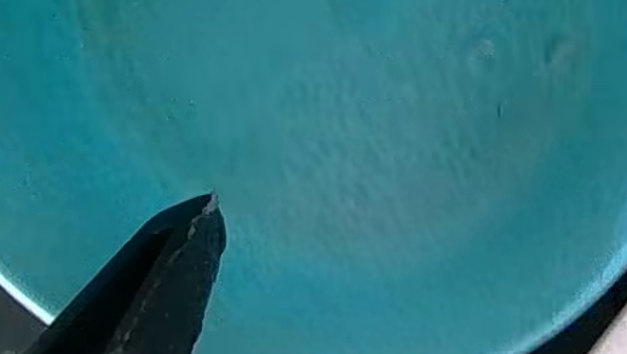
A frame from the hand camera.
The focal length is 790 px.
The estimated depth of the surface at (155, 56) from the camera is 0.171 meters.
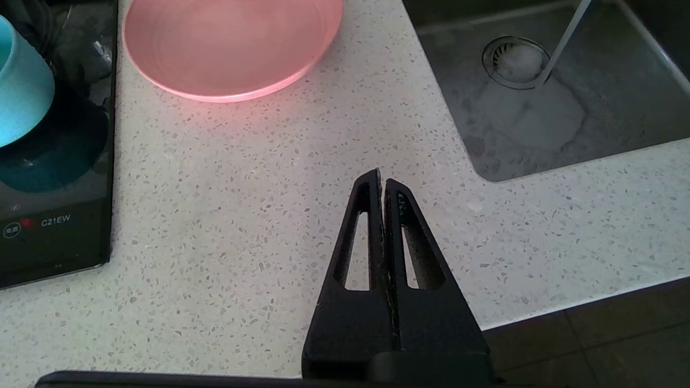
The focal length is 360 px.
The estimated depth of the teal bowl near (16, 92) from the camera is 0.287 meters.
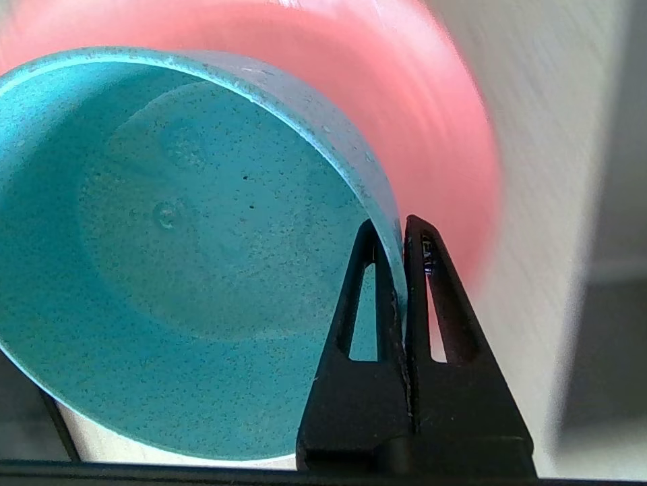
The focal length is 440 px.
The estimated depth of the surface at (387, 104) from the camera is 0.182 meters.
